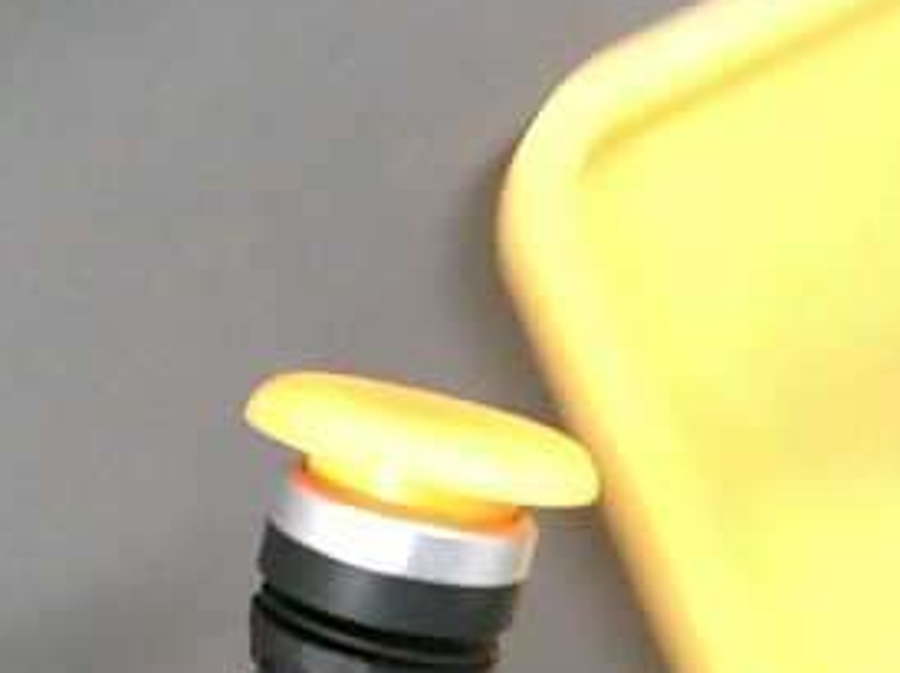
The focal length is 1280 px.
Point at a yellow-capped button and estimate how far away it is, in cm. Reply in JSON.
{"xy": [415, 454], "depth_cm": 13.0}
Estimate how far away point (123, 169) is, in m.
0.33
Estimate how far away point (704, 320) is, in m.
0.35
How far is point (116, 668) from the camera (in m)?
0.36
